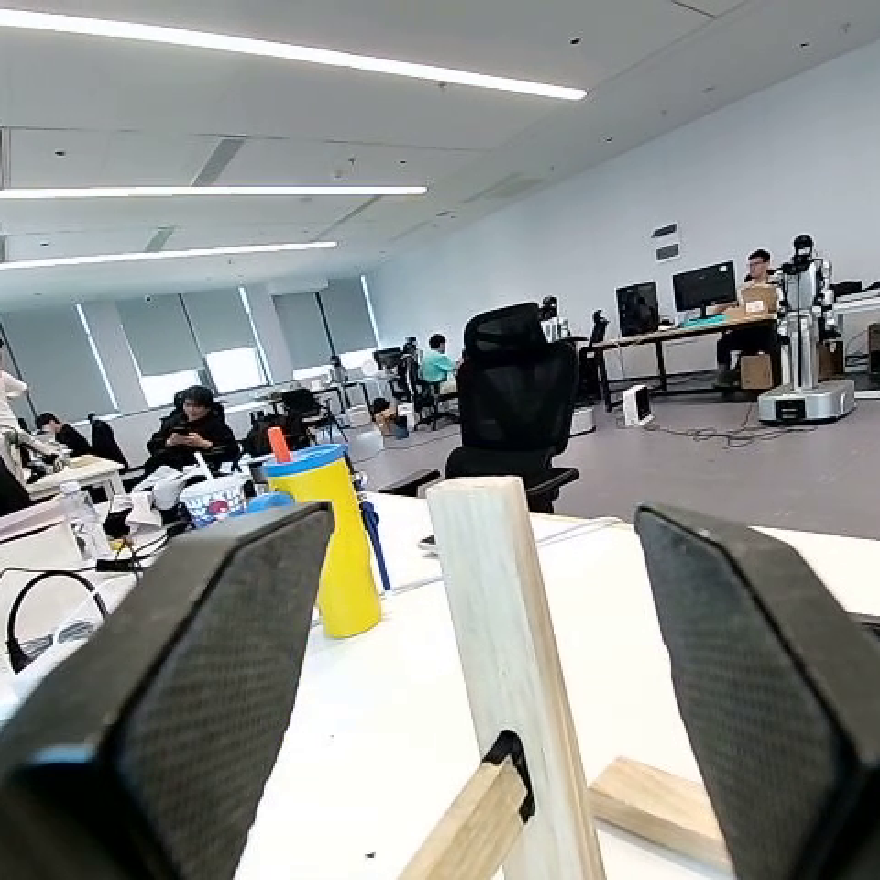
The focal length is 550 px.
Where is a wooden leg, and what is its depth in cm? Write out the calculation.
Location: (488, 554)
Edge pixels: (468, 691), (560, 672)
Apparent span = √((560 − 468)² + (691 − 672)²) = 94 px
True span ≈ 3.6 cm
Depth = focal length × true span ÷ apparent span = 550 × 3.6 ÷ 94 = 21.1 cm
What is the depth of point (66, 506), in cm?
116.1
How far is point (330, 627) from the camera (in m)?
0.618
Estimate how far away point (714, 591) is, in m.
0.072
